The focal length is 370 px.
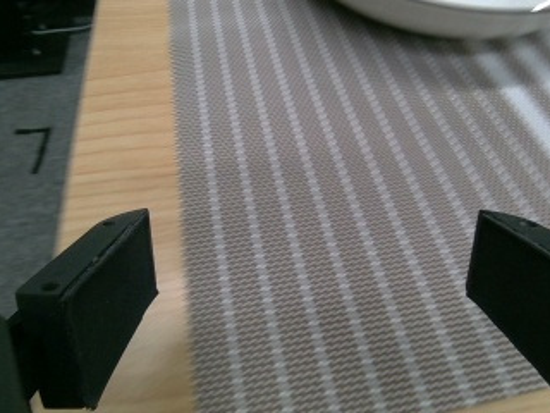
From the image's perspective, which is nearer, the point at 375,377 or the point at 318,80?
the point at 375,377

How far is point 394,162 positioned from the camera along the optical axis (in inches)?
5.91

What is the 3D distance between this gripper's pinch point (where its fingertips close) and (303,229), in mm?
20

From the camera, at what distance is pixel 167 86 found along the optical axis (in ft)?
0.567

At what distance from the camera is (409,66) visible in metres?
0.183

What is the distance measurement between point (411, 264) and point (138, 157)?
0.366 feet

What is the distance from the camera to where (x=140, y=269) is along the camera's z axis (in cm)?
8.6

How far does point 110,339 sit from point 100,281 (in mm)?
13

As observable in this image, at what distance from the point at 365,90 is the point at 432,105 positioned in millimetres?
31

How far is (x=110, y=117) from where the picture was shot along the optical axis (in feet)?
0.533

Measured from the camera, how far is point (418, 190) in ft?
0.470

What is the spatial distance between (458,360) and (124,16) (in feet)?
0.732

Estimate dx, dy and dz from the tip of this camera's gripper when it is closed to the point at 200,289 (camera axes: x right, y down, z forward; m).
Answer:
(-0.035, 0.020, 0.008)

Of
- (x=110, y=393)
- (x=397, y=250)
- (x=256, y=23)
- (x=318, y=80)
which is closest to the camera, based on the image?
(x=110, y=393)

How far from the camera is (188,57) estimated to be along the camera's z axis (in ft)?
0.606

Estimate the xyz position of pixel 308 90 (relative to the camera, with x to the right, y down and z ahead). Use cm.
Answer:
(1.6, -5.4, 17.3)

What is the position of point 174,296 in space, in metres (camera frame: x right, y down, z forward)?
(-0.032, 0.029, 0.121)

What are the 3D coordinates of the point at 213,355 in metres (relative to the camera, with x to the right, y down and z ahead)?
(-0.018, 0.044, 0.111)

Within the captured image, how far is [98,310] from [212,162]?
89 mm

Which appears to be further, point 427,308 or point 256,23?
point 256,23

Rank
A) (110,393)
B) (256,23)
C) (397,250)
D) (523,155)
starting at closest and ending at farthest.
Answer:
(110,393) → (397,250) → (523,155) → (256,23)

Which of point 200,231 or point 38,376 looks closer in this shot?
point 38,376

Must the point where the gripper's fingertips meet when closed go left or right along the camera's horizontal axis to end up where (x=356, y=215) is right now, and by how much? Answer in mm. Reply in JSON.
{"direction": "right", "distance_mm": 19}

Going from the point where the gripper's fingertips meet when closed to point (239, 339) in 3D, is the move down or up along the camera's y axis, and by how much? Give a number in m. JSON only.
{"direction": "down", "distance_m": 0.033}

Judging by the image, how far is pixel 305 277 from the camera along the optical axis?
12.4cm

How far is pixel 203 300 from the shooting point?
0.393 feet

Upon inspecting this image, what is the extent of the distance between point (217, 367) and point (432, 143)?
12.0cm
